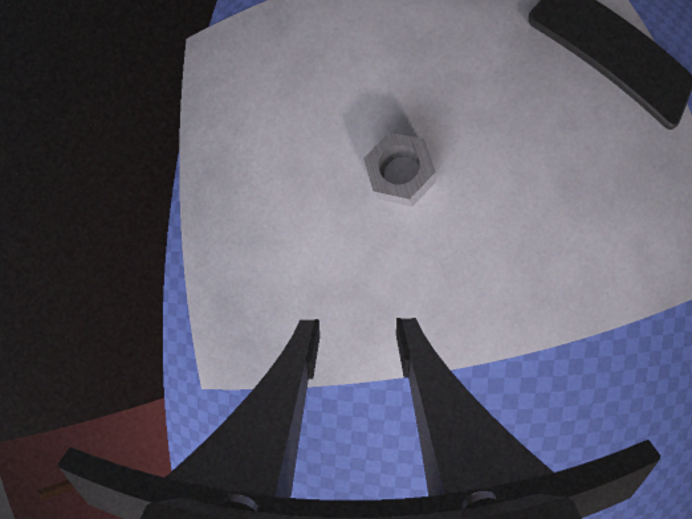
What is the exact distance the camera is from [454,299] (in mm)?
206

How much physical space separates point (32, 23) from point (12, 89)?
11.1 cm

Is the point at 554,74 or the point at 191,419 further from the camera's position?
the point at 191,419

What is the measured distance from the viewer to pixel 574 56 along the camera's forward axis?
0.189 meters

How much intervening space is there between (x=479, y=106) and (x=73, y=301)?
600mm

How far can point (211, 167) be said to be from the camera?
261mm

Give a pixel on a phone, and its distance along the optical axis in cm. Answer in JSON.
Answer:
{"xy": [615, 50], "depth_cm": 17.2}

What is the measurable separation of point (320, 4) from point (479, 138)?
0.185 metres

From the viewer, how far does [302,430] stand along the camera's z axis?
22.8 centimetres

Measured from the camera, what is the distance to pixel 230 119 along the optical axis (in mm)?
260

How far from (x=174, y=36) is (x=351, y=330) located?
0.747m

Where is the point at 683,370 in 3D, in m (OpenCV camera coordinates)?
(0.234, 0.085, 0.157)

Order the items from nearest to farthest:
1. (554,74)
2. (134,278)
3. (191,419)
(554,74) < (191,419) < (134,278)

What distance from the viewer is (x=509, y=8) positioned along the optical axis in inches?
8.01

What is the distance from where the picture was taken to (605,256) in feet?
0.591

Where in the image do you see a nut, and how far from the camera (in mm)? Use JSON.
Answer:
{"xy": [391, 152], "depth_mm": 210}

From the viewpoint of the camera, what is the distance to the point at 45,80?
33.9 centimetres

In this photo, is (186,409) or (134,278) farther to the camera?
(134,278)

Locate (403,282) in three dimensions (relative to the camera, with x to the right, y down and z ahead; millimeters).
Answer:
(35, 14, 215)
